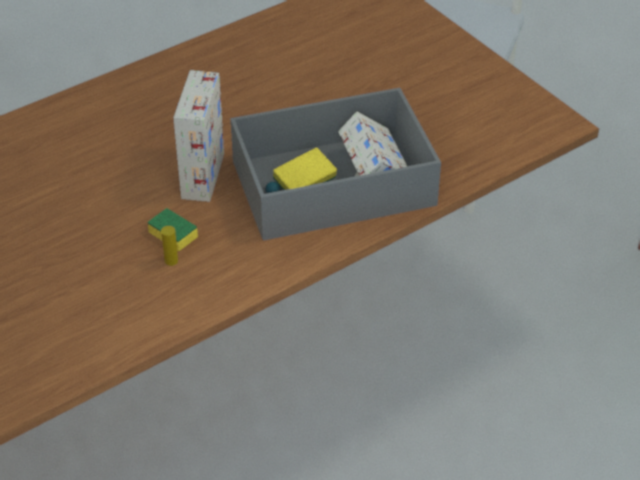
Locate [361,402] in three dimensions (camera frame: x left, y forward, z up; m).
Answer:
(-0.107, 3.442, -0.419)

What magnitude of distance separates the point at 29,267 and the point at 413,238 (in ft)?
4.83

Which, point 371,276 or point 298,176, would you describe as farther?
point 371,276

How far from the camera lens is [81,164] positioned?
2.91 meters

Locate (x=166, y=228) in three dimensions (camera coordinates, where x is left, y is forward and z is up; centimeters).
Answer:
(30.3, 264.0, 2.3)

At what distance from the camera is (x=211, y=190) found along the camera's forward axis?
2.83 meters

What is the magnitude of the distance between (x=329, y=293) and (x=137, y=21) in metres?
1.47

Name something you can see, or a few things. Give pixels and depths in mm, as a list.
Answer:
- sponge [178, 223]: 2729 mm

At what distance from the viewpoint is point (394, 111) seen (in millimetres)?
2942

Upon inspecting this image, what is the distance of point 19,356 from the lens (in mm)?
2511

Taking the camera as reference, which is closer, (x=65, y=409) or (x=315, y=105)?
(x=65, y=409)

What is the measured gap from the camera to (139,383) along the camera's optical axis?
3.49 meters

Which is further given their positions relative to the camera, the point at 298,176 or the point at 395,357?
the point at 395,357

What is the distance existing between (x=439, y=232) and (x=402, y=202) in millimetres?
1136

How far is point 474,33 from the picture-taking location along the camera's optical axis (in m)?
3.83

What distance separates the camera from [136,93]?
3088 millimetres

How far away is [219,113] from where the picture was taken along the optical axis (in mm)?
2831

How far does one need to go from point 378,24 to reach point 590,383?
1085 millimetres
